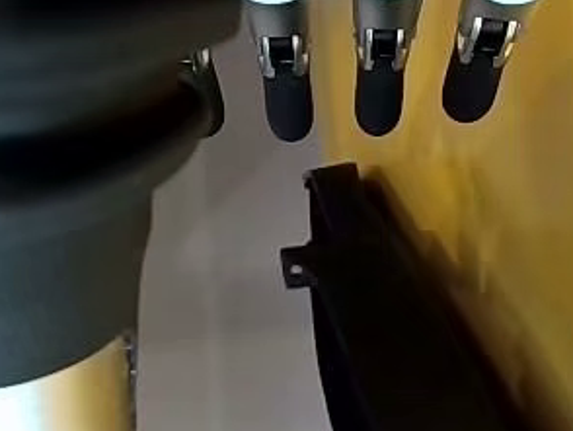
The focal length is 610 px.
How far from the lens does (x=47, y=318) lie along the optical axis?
6.6 centimetres

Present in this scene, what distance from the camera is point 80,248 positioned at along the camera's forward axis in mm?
61

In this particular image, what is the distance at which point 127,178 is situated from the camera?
5.8 cm

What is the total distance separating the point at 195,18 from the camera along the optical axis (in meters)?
0.057

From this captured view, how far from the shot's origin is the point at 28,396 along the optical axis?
0.072 meters

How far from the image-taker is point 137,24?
0.169 ft

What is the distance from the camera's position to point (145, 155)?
59mm

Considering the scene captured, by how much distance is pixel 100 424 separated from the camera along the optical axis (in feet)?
0.261

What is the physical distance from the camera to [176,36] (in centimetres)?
5.6
